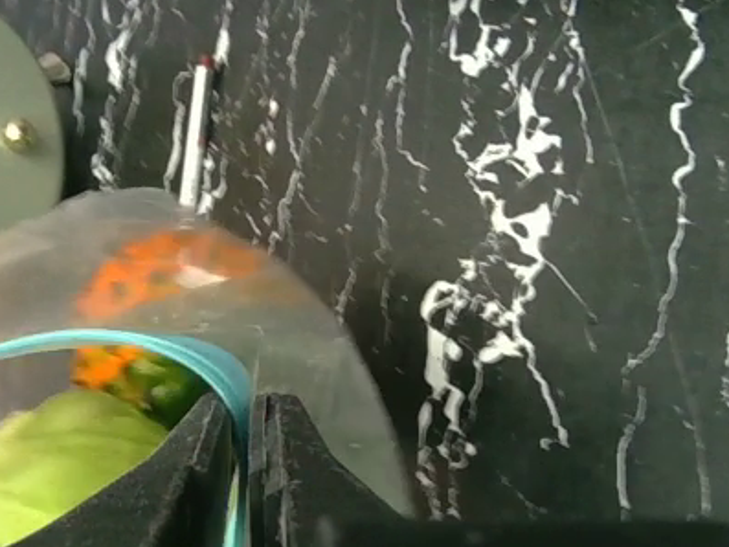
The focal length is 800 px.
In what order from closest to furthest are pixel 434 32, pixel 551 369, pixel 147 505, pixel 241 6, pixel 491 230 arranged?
pixel 147 505, pixel 551 369, pixel 491 230, pixel 434 32, pixel 241 6

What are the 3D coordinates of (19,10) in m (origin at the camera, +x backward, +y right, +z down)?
(-0.696, -0.310, -0.236)

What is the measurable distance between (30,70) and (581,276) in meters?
0.44

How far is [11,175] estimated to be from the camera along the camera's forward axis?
535 mm

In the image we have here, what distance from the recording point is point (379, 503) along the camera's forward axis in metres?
0.09

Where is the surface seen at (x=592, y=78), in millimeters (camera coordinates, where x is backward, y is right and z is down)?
(-327, 88, -76)

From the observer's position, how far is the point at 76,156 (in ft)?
1.96

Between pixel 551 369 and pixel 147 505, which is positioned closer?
pixel 147 505

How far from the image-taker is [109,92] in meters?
0.58

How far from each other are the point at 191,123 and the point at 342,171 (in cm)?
12.9

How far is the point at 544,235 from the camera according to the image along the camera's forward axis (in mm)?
333

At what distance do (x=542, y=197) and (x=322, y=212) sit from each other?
0.411 ft

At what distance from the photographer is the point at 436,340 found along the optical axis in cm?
36.1

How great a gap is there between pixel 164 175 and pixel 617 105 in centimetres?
30.1

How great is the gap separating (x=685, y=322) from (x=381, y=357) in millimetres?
139

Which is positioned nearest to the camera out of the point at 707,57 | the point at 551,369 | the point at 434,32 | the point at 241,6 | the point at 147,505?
the point at 147,505

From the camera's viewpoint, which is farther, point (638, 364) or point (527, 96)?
point (527, 96)

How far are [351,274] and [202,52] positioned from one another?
0.651 ft

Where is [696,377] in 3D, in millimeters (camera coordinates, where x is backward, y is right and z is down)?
(-288, 115, 37)

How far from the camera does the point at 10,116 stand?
54.4cm

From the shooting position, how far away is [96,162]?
0.58 meters

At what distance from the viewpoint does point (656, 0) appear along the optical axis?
31.4 cm

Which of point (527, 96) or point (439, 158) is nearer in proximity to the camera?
point (527, 96)
